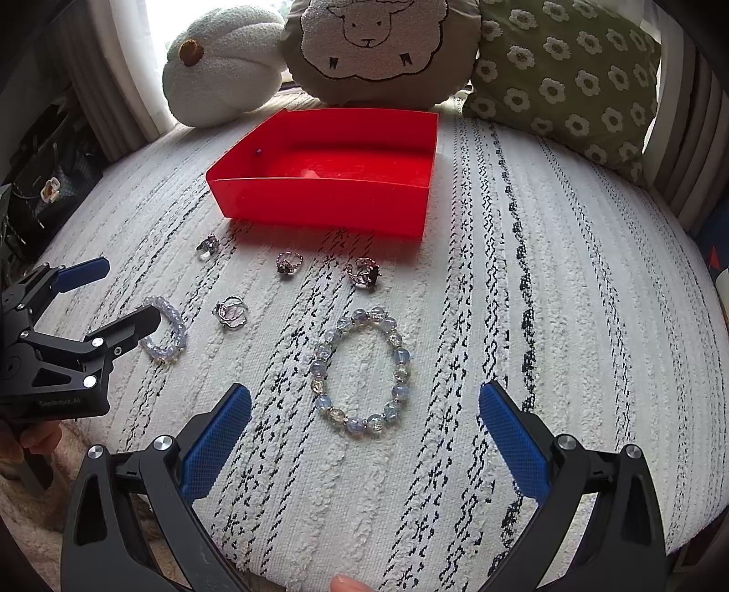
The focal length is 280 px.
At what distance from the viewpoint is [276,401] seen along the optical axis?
15.9 centimetres

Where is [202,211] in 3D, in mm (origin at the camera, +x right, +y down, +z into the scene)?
(-187, -106, 276)

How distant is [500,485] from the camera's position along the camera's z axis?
0.121 m

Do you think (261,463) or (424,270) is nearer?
(261,463)

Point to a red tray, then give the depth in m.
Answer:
(319,203), 0.212 m

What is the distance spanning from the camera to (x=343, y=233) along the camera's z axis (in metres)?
0.234

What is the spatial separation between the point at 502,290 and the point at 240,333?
195 mm

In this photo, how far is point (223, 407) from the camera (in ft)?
0.281

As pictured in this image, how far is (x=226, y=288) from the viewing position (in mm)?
210

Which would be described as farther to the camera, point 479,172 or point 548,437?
point 479,172

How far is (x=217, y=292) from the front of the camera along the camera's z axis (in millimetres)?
209

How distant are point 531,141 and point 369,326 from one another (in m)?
0.419

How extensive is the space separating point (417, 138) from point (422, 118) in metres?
0.028

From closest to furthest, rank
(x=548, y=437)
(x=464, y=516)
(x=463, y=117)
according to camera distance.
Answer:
(x=548, y=437), (x=464, y=516), (x=463, y=117)

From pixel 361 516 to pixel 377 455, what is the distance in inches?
1.48

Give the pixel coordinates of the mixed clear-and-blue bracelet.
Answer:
[360,369]

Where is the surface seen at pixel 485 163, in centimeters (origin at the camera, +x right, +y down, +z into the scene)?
(15.3, -17.4, 29.5)

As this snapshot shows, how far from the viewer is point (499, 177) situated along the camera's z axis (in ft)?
0.907

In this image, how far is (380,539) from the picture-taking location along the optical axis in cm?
11.1
